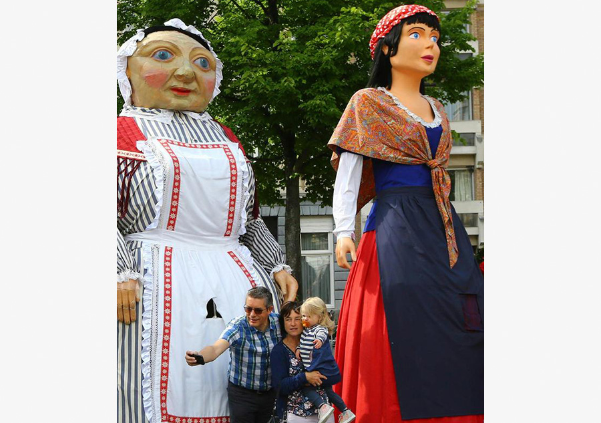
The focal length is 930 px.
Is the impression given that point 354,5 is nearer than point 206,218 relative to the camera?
No

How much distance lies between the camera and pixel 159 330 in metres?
4.54

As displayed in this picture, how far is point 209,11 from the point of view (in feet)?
38.7

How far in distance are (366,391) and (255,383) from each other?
0.64m

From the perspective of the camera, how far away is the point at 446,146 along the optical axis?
4.58 meters

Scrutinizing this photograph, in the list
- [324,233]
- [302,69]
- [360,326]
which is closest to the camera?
[360,326]

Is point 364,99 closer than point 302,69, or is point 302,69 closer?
point 364,99

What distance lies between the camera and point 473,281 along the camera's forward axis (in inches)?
169

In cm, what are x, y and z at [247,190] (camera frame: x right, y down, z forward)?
(-29, -12, 505)

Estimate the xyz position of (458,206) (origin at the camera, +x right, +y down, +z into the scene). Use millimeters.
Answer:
(3651, -108, 21391)

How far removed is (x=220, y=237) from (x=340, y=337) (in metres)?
0.90

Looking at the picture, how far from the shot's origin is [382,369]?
13.8ft

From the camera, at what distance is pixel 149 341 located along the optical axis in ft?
14.8

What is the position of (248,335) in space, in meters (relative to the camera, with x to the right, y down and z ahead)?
(-0.26, 0.61, 4.59)

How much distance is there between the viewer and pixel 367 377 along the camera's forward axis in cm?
421

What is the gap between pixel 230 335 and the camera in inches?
179

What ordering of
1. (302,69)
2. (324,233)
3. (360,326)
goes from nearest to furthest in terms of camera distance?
(360,326)
(302,69)
(324,233)

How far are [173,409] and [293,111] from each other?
703 cm

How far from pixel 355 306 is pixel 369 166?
744 millimetres

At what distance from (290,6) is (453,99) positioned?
246 cm

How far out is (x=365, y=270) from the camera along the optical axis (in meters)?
4.40

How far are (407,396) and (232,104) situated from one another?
306 inches
